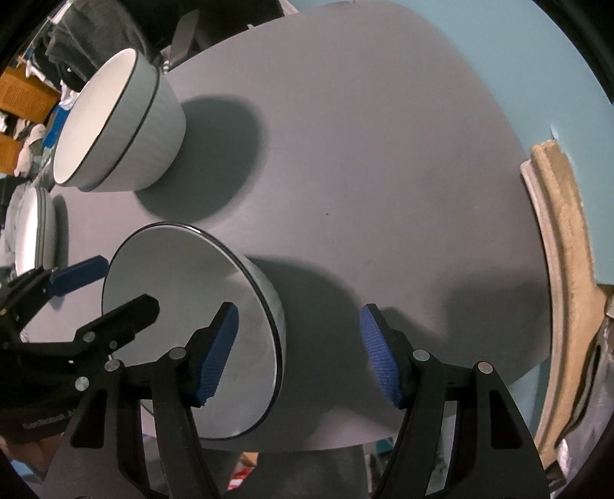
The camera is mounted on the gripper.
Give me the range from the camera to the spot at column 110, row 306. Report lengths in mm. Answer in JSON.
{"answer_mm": 107}

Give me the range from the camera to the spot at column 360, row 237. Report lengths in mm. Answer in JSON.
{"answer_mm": 141}

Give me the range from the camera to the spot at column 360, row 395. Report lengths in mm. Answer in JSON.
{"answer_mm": 135}

